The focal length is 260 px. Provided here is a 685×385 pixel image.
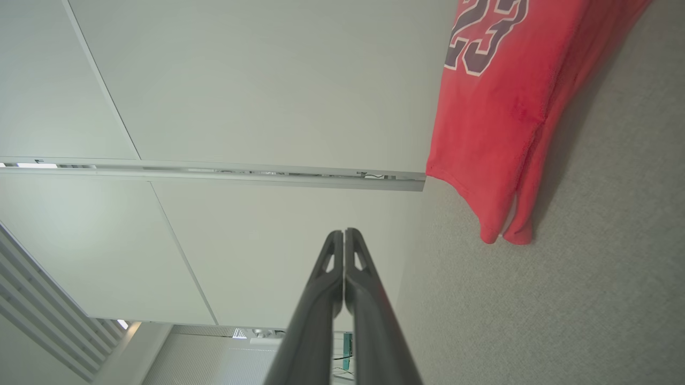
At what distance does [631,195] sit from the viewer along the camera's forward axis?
0.437 feet

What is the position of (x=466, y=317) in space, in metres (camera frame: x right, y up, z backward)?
(0.149, -0.125, -0.314)

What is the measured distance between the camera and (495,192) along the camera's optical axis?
23.6 cm

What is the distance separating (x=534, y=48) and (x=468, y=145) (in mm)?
91

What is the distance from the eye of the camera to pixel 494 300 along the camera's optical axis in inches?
10.67

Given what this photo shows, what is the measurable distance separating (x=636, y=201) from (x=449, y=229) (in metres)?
0.245

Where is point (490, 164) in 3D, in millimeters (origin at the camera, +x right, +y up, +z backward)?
(135, 44, -239)

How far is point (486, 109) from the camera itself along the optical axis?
0.234m

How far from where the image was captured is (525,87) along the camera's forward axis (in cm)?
20.4

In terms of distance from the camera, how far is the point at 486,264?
0.286 metres

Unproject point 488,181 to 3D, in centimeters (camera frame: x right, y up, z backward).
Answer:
(13.6, 2.9, -24.3)

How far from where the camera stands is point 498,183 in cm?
23.3

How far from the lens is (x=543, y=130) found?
0.206 m

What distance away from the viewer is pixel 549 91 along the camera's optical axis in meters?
0.192
